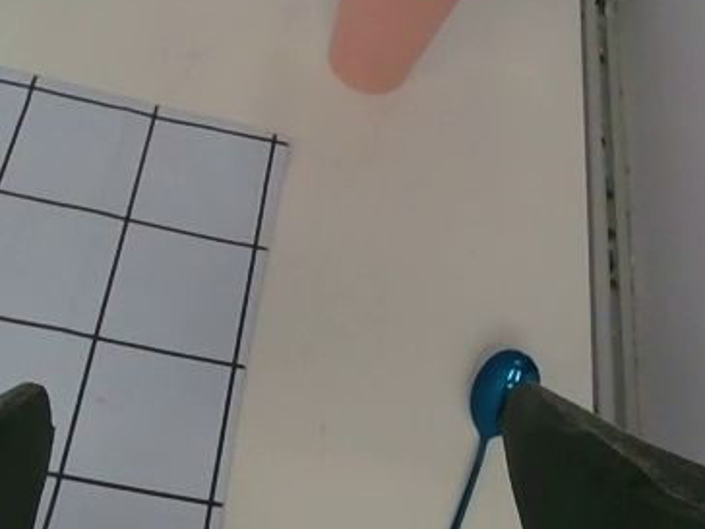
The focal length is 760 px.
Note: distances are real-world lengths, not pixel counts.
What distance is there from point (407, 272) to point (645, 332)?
20.5 cm

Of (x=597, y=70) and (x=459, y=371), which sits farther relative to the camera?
(x=597, y=70)

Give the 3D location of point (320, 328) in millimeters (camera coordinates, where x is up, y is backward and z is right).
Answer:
(-40, -474, -21)

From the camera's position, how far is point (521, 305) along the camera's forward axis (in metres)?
0.526

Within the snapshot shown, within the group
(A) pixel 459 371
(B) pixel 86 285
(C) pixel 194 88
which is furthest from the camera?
(C) pixel 194 88

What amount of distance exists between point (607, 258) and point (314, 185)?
0.233 m

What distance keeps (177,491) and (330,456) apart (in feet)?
0.298

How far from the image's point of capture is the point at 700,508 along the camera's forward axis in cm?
8.7

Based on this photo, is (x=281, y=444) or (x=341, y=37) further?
(x=341, y=37)

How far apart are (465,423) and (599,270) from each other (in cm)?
17.7

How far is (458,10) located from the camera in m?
0.643

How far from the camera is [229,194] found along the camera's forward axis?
1.638ft

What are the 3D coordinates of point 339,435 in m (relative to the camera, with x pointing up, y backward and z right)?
(-0.101, -0.446, -0.008)

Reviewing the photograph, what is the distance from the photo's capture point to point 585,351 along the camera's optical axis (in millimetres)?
524

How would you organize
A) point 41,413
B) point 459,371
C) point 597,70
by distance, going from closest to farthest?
1. point 41,413
2. point 459,371
3. point 597,70

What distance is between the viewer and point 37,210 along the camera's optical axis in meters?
0.456

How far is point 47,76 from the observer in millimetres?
503

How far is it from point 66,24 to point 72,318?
0.226 metres

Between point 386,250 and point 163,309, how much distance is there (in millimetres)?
155

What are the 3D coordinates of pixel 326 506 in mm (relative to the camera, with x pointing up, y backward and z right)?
(-138, -424, -15)

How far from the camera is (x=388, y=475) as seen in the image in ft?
1.452

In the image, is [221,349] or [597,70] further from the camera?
[597,70]

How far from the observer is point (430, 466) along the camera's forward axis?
1.486 ft
